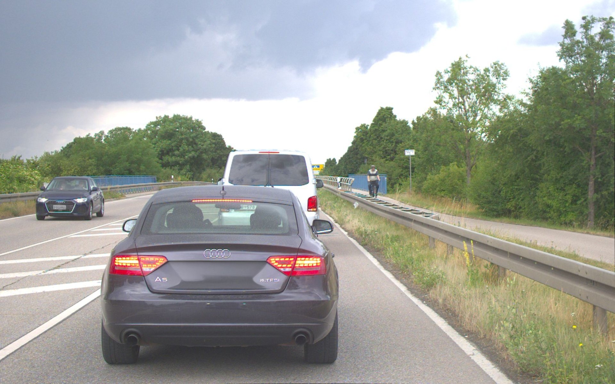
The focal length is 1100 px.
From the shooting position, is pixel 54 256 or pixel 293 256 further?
pixel 54 256

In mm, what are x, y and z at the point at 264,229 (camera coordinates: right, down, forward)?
(-296, 298, 7881)

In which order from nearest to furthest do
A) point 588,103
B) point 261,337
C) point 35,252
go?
point 261,337 → point 35,252 → point 588,103

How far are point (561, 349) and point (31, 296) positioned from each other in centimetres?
755

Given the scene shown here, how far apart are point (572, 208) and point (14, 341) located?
25276mm

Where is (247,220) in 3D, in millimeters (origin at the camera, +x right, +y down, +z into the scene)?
(-413, 232, 7774)

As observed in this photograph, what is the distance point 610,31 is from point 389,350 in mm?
22615

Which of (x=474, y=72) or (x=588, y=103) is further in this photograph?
(x=474, y=72)

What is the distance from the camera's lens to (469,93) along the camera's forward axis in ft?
148

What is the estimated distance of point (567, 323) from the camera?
9159mm

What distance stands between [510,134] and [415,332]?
26170 millimetres

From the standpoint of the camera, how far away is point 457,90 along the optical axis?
151 feet

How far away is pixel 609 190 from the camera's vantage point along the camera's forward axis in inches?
1257

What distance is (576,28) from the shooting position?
3021 cm

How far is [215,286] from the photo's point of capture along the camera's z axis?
7.71 meters

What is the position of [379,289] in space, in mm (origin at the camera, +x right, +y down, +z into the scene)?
(969, 1322, 14464)

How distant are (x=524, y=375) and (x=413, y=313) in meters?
3.75

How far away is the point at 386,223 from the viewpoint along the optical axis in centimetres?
2787

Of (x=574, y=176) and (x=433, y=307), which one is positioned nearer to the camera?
(x=433, y=307)

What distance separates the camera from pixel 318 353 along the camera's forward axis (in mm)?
8013

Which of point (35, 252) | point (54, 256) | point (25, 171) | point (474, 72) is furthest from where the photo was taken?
point (25, 171)

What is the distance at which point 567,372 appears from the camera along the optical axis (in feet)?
23.3

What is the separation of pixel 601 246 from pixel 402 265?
272 inches
